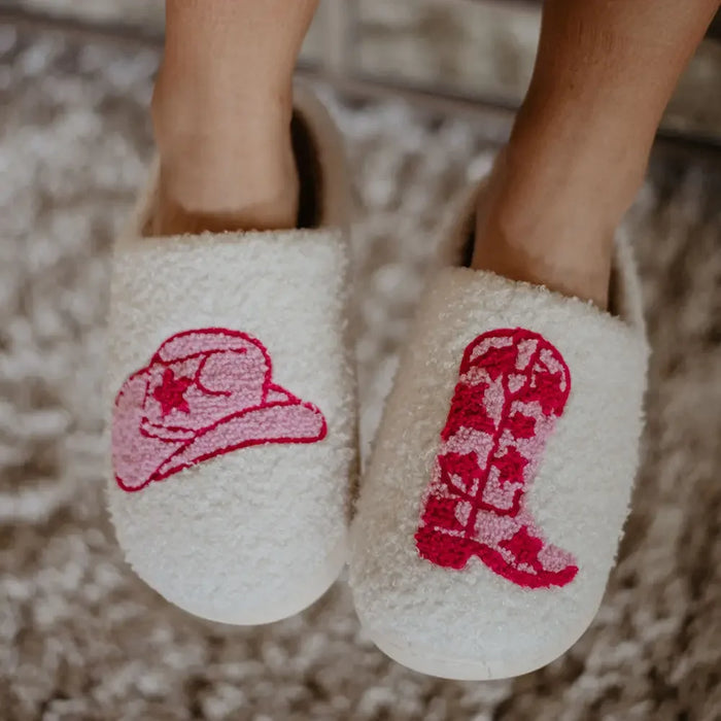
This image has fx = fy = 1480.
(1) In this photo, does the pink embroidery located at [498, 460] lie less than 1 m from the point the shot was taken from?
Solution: Yep.
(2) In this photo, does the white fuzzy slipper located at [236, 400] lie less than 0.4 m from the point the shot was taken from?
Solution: Nope.
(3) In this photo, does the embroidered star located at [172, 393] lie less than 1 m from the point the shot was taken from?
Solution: Yep.
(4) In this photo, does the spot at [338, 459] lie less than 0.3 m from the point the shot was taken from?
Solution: Nope.
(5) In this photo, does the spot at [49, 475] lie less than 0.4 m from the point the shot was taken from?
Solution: Nope.
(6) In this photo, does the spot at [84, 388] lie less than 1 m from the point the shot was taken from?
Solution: Yep.
